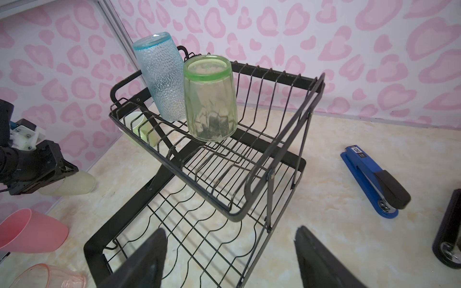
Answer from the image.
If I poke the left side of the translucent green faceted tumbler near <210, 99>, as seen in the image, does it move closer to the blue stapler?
yes

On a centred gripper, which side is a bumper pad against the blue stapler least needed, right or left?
left

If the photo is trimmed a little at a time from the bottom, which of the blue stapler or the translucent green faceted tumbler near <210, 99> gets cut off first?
the blue stapler

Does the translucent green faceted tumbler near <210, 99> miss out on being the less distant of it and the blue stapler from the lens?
no

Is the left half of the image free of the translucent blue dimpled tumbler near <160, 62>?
no

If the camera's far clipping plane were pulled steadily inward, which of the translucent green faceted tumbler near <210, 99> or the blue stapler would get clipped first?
the blue stapler

